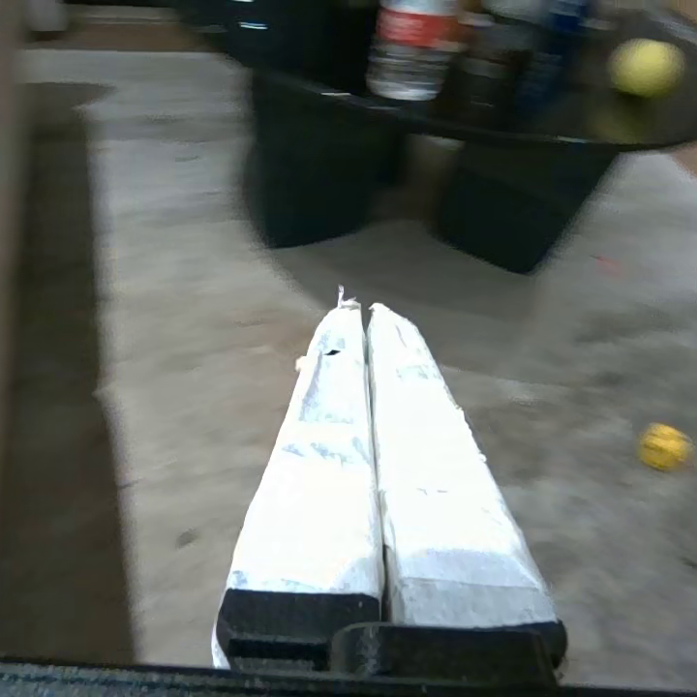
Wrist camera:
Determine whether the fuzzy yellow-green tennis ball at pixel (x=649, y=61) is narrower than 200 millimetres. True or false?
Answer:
true
